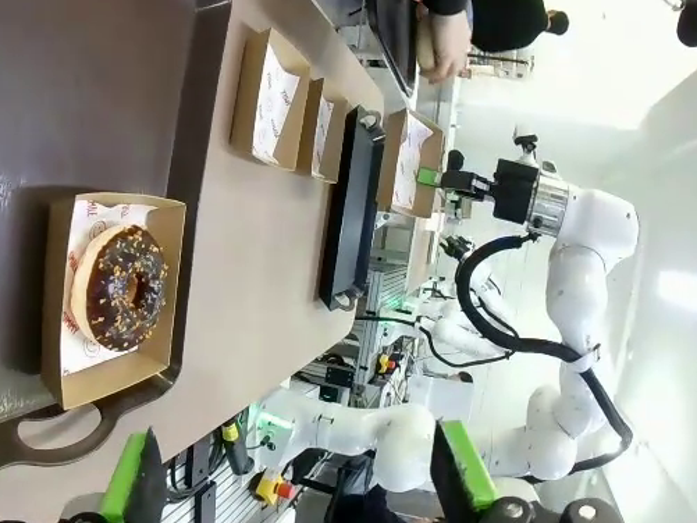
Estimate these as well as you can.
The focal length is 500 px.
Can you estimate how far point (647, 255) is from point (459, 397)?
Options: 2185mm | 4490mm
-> 2185mm
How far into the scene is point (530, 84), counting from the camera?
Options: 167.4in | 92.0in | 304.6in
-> 167.4in
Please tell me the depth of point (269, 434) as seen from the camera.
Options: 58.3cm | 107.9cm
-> 107.9cm
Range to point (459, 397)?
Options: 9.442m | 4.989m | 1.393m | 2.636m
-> 2.636m
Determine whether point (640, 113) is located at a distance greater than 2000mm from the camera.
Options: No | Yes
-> Yes
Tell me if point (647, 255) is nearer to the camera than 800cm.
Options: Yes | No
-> Yes
